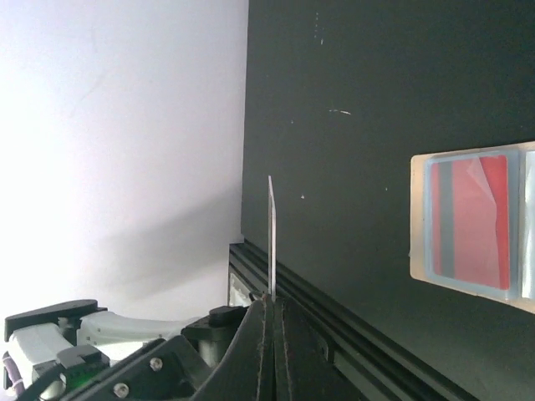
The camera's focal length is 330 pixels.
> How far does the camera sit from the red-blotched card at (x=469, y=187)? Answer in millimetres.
Around 223mm.
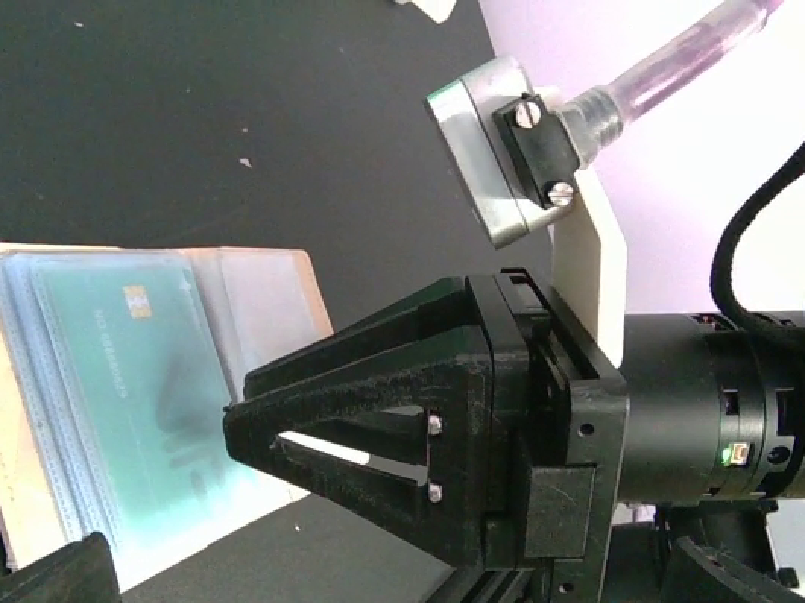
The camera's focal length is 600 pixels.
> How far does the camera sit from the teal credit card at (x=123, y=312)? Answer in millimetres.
Around 184mm.
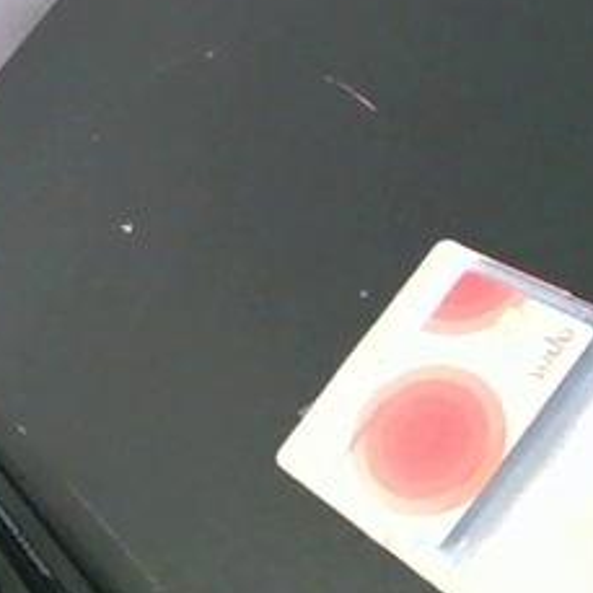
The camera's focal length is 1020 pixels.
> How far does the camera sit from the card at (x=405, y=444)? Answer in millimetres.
Around 338mm.
